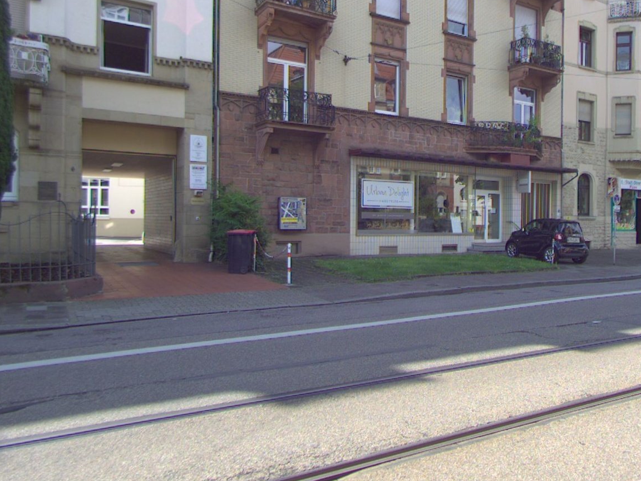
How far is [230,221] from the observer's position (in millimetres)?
14607

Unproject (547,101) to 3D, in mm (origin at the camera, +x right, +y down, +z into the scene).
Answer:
(10515, -6194, 24309)

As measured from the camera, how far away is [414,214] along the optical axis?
24.5 meters

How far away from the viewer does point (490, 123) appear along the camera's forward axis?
887 inches

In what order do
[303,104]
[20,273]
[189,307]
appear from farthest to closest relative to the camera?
[303,104]
[20,273]
[189,307]

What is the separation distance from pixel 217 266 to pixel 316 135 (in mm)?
6139

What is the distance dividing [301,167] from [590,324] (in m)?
12.4

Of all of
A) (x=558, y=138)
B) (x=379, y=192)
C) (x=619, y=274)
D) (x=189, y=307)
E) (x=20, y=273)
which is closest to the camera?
(x=189, y=307)

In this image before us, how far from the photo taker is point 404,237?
68.2 feet

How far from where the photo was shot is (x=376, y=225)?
23686 mm

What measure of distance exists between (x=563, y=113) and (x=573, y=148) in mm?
1680

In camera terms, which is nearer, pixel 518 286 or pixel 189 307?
pixel 189 307

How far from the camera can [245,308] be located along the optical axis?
949 centimetres

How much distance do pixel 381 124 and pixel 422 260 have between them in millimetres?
6736

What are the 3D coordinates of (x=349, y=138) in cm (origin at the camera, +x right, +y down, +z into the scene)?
(106, -349, 1946)

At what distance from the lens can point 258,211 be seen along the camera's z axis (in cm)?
1593

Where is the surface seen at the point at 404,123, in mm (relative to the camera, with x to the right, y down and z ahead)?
(3218, -4274, 20560)

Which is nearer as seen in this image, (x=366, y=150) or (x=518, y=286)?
(x=518, y=286)

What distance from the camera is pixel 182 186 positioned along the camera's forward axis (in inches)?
653

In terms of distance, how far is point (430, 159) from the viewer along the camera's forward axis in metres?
21.2

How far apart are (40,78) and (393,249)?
12.4 meters

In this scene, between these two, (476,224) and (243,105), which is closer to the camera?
(243,105)

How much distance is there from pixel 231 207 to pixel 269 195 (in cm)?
317
